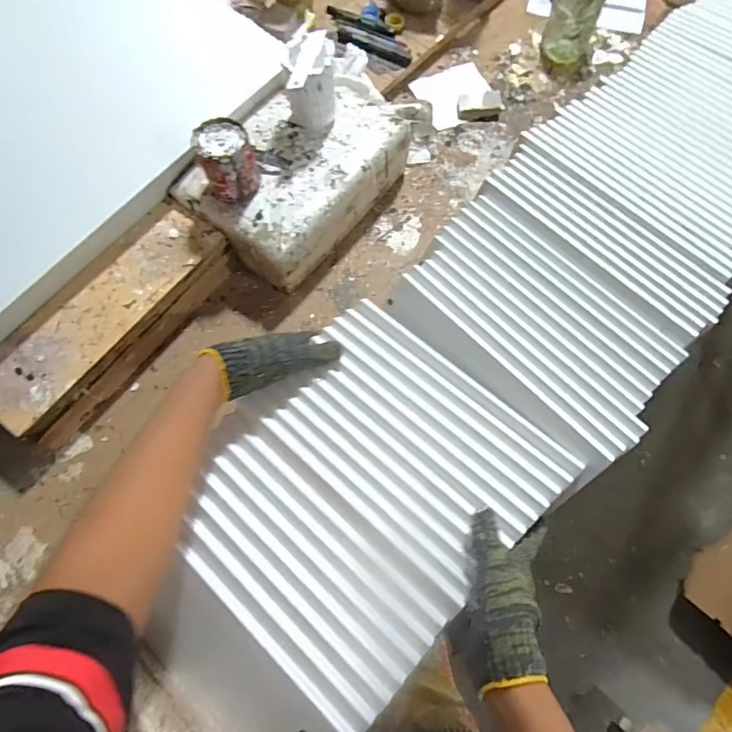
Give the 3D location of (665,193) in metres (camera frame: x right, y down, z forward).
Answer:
(0.371, -0.214, 0.595)

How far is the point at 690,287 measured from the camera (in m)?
0.528

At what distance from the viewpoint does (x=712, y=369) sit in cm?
158.1

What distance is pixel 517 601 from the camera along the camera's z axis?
1.288 feet

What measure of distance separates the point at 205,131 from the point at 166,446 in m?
0.389

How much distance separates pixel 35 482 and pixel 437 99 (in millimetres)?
829

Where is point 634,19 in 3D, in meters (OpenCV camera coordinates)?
(0.513, -0.662, 0.917)

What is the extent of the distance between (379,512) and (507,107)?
2.372 feet

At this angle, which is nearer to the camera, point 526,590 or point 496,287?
point 526,590

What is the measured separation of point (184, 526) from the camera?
18.54 inches

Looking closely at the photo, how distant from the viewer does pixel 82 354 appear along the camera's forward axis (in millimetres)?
562

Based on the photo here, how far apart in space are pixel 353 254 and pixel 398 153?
0.159 metres

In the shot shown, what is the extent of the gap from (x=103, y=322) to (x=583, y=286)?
1.879 feet

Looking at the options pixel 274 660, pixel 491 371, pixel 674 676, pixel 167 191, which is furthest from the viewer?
pixel 674 676

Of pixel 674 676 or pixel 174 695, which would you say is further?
pixel 674 676

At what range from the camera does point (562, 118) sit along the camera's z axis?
25.11 inches

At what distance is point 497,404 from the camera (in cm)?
51.0

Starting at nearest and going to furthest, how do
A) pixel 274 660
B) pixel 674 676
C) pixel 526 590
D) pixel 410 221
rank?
pixel 526 590 < pixel 274 660 < pixel 410 221 < pixel 674 676

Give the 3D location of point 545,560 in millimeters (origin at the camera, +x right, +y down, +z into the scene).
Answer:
(480, 521, 1283)

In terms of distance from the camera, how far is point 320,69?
1.921ft

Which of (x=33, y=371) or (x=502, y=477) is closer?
(x=502, y=477)

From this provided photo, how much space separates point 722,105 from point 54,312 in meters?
0.917

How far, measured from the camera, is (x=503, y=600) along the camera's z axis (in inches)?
15.31
